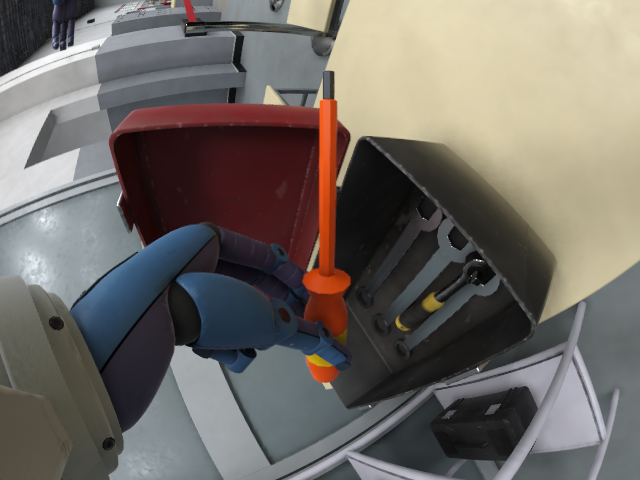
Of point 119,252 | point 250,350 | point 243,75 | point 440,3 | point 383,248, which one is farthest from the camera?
point 243,75

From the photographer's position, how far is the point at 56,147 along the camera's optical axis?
2.020 meters

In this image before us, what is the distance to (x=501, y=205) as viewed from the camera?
206mm

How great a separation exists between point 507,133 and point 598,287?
0.177 meters

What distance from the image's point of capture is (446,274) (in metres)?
0.312

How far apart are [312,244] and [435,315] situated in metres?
0.197

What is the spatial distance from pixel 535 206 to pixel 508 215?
39 mm

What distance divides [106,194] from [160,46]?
200.9 cm

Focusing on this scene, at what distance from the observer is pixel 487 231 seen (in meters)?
0.165

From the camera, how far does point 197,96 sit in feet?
9.189

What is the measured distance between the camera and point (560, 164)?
0.162m

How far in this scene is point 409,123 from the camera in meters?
0.302

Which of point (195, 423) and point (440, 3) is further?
point (195, 423)

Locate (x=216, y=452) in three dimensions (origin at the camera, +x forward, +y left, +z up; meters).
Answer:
(0.766, 0.418, -0.857)

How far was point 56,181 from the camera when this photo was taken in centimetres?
114.4

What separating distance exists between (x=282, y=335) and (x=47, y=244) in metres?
1.798

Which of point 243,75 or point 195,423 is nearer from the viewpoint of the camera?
point 195,423

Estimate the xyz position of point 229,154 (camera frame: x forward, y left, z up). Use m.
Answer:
(0.255, 0.094, 0.089)

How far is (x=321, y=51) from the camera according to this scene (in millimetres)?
1378

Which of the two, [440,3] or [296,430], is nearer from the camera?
[440,3]

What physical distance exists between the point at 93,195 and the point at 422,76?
1.849 metres

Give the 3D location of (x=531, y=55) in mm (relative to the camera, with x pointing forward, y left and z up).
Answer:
(145, -196, 171)

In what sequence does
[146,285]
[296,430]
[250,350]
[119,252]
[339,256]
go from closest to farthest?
[146,285]
[250,350]
[339,256]
[296,430]
[119,252]
